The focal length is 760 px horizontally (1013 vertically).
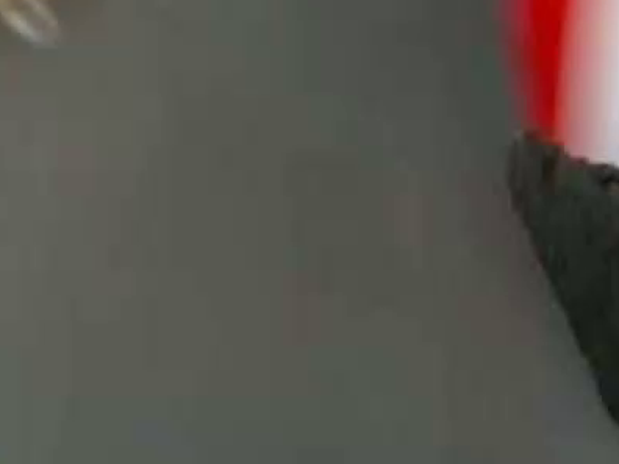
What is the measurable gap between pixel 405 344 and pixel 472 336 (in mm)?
19

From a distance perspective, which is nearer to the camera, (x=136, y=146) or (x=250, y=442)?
(x=250, y=442)

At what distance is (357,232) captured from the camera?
0.929ft

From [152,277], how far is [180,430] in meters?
0.06

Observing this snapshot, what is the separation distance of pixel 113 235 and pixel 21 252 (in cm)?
3.8

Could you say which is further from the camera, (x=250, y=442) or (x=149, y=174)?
(x=149, y=174)

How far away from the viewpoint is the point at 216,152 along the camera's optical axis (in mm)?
331

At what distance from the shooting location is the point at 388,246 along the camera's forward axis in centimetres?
27.6

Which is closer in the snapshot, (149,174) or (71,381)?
(71,381)

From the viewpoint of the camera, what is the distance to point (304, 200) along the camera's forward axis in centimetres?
29.9

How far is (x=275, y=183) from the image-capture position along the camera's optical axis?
309 millimetres

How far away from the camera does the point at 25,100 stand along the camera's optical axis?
386 millimetres

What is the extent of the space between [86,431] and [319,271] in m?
0.09

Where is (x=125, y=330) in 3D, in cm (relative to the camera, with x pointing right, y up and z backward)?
(-6.3, -2.6, -25.7)

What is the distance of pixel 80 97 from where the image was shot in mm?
382

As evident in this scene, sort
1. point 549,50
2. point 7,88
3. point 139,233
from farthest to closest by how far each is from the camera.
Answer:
point 7,88
point 139,233
point 549,50

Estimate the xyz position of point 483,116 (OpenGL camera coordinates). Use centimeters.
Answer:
(6.7, 3.5, -32.7)

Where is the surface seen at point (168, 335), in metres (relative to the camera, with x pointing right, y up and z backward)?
(-0.047, -0.026, -0.253)

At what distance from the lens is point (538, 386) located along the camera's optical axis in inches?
8.94

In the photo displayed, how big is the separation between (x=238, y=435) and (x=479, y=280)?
0.284ft

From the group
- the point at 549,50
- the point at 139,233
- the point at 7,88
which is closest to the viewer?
the point at 549,50

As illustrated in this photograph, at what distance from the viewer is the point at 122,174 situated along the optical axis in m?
0.33

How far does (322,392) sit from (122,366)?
0.212 feet
